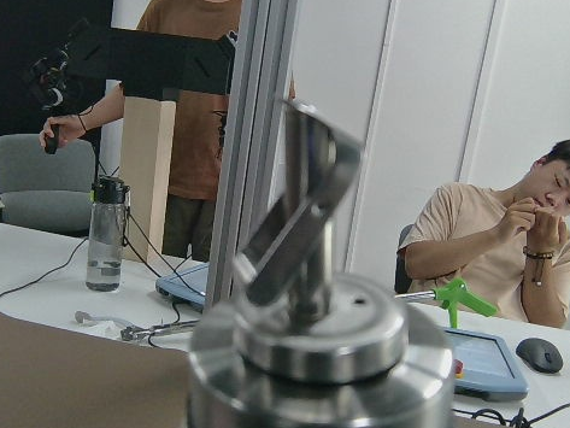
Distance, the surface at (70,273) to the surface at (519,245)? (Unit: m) About 1.209 m apart.
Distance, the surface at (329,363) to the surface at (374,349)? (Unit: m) About 0.016 m apart.
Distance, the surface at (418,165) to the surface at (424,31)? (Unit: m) About 0.574 m apart.
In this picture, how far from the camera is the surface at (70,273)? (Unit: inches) Around 47.8 in.
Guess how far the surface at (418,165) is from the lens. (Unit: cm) Estimated at 250.4 cm.
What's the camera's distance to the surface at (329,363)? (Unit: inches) About 7.0 in from the camera.
